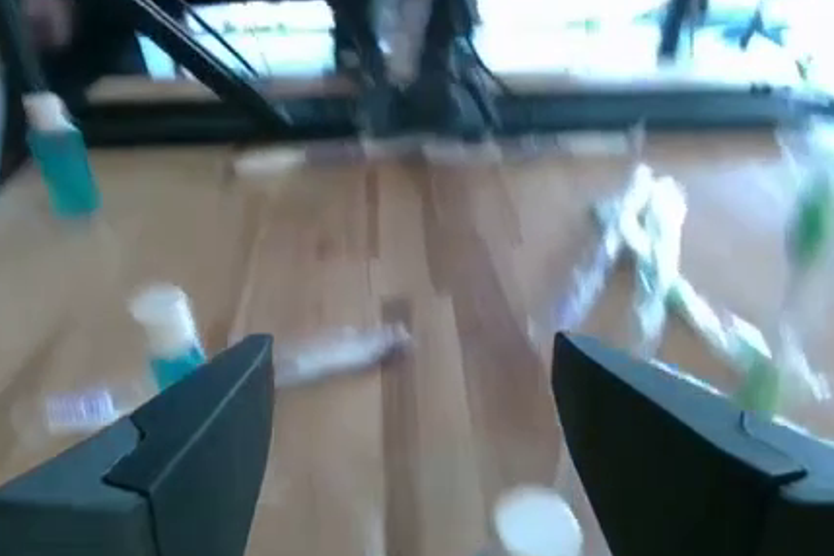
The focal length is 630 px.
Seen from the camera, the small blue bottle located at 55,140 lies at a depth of 445 millimetres.
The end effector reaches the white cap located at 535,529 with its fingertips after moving 32 millimetres right, 66 millimetres down and 26 millimetres forward.
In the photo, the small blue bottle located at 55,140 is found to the left of the gripper.
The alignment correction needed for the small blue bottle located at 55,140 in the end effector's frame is 231 millimetres left and 31 millimetres down.
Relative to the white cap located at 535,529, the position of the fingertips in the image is higher.
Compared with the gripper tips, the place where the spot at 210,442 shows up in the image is lower.
